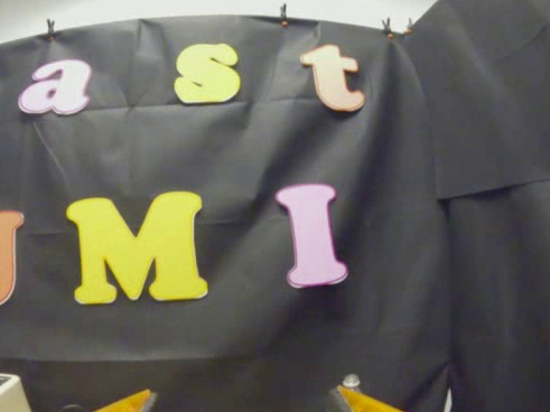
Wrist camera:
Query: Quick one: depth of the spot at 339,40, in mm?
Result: Around 1202 millimetres
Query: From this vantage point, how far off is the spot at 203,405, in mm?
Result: Around 817 millimetres
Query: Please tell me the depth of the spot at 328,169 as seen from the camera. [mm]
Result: Around 1034 millimetres
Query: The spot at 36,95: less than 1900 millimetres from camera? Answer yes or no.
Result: Yes
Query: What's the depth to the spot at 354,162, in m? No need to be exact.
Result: Around 1.04 metres
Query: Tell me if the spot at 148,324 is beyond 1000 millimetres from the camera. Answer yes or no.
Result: No
